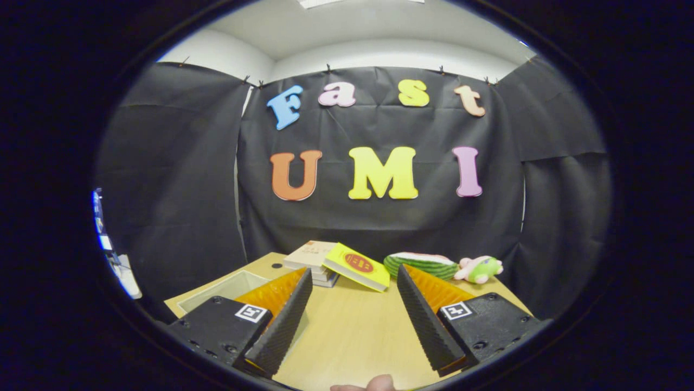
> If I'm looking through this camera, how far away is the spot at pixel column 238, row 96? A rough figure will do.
909 millimetres
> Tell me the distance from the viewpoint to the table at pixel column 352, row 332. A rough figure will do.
343 millimetres
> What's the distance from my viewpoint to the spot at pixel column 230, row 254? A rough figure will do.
910 millimetres
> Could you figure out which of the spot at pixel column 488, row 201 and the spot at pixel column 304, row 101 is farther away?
the spot at pixel column 304, row 101
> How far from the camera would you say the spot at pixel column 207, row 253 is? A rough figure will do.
751 millimetres
